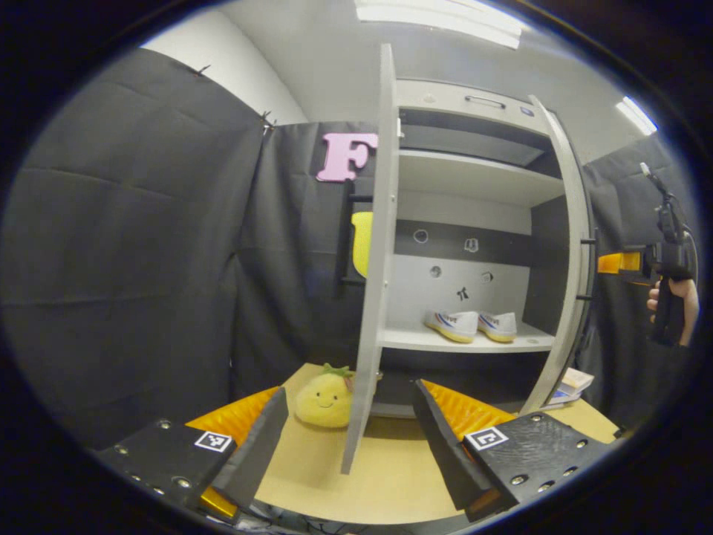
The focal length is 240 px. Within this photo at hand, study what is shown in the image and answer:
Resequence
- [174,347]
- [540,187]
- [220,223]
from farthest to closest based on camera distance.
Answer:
[220,223] → [174,347] → [540,187]

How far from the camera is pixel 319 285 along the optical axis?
1.118m

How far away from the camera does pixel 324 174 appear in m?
1.181

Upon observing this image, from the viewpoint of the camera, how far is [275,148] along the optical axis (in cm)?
118.2

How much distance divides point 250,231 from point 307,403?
97.2 cm

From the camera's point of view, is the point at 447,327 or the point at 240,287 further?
the point at 240,287

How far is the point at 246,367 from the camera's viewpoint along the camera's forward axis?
3.728ft

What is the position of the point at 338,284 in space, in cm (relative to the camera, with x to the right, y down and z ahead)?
(-8.2, 8.6, 107.0)

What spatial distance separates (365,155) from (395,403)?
4.211 ft

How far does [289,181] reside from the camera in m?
1.181

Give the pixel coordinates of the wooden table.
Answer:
(394, 475)

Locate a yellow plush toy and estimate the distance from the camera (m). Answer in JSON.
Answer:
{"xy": [324, 399], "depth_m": 0.611}

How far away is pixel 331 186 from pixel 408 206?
1.716 ft

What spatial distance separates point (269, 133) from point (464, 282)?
144.3cm

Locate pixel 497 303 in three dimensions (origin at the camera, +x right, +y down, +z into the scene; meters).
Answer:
(0.522, 0.149, 0.758)

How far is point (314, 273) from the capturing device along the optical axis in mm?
1122

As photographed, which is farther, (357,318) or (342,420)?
(357,318)

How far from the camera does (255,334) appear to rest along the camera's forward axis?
1142 mm

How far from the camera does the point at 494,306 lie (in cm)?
76.0
